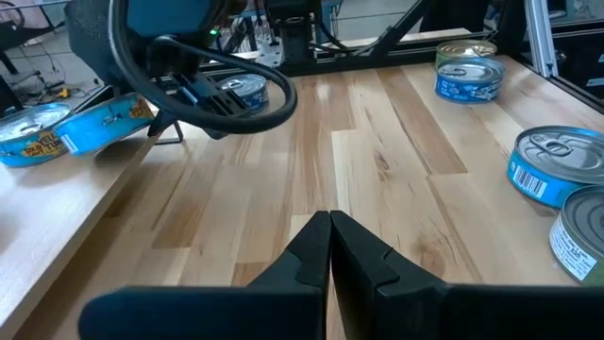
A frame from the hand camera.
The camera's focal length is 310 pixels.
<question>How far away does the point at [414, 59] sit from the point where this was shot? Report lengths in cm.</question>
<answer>The camera is 53.6 cm from the point at [414, 59].</answer>
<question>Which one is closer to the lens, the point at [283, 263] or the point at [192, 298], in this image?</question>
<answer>The point at [192, 298] is nearer.</answer>
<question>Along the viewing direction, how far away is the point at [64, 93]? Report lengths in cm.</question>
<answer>The point at [64, 93] sits about 310.0 cm away.</answer>
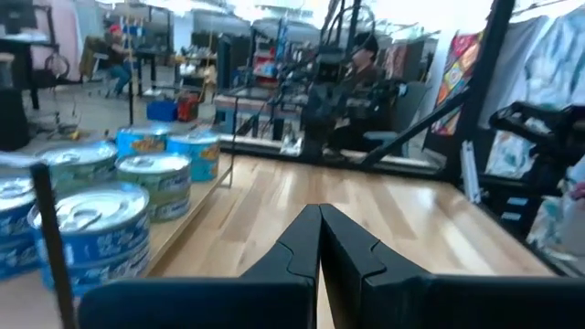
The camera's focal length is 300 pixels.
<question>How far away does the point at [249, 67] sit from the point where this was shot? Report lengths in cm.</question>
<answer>The camera is 281.6 cm from the point at [249, 67].</answer>
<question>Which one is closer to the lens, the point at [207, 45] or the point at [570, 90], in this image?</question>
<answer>The point at [570, 90] is nearer.</answer>
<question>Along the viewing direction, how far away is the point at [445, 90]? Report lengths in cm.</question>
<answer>The point at [445, 90] sits about 312.5 cm away.</answer>
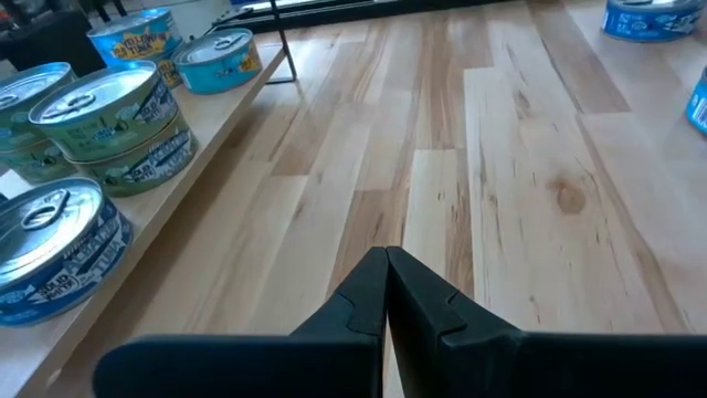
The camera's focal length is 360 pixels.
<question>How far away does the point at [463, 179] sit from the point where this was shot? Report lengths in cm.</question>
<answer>The camera is 27.0 cm from the point at [463, 179].</answer>
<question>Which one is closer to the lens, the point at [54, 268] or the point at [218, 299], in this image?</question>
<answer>The point at [54, 268] is nearer.</answer>
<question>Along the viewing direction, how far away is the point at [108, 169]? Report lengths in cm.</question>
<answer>The point at [108, 169] sits about 23.9 cm away.</answer>
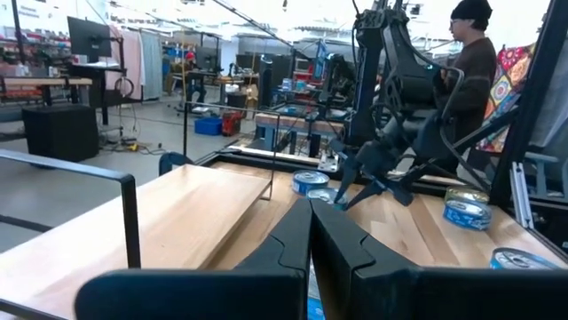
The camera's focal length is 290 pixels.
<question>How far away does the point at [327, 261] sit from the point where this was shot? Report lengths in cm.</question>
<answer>The camera is 7.8 cm from the point at [327, 261].</answer>
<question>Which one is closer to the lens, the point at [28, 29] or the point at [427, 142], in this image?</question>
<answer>The point at [427, 142] is nearer.</answer>
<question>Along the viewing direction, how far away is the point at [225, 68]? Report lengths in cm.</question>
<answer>The point at [225, 68] sits about 407.9 cm away.</answer>
